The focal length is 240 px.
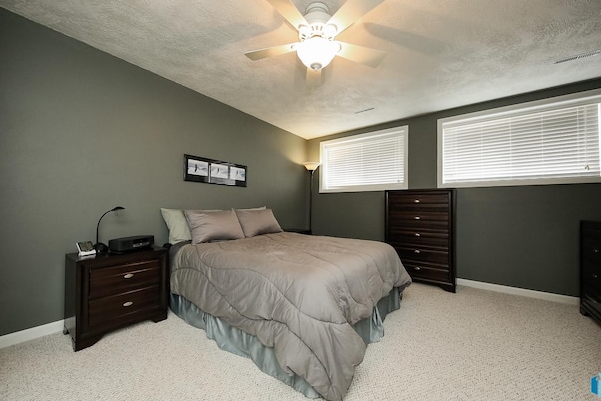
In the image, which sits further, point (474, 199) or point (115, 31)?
point (474, 199)

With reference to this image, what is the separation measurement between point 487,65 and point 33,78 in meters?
4.16

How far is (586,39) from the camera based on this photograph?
2.03 meters

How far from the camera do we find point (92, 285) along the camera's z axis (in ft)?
6.16

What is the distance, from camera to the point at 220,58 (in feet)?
7.93

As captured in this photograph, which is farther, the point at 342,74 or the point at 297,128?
the point at 297,128

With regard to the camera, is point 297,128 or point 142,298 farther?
point 297,128

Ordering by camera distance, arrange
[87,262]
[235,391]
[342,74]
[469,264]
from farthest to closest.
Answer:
[469,264] > [342,74] > [87,262] > [235,391]

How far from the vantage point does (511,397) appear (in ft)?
4.43

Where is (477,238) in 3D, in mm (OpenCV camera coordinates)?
(2464, 531, 3275)

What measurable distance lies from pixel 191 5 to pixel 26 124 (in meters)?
1.65

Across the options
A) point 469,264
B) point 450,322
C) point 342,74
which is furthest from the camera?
point 469,264

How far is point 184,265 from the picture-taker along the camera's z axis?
7.54 ft

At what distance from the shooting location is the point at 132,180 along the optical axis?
2570mm

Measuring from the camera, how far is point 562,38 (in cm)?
202

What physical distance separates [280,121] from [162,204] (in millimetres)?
2294

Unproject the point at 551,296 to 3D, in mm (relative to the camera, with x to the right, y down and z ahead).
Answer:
(2995, 1146, 2786)

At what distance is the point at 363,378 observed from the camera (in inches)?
59.4

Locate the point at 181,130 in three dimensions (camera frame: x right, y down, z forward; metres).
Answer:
(-1.48, -0.87, 3.01)

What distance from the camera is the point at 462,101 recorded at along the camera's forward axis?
10.7 ft

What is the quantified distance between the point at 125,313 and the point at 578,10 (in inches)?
168

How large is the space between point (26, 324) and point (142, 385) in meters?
1.35

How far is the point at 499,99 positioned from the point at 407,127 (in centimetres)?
118
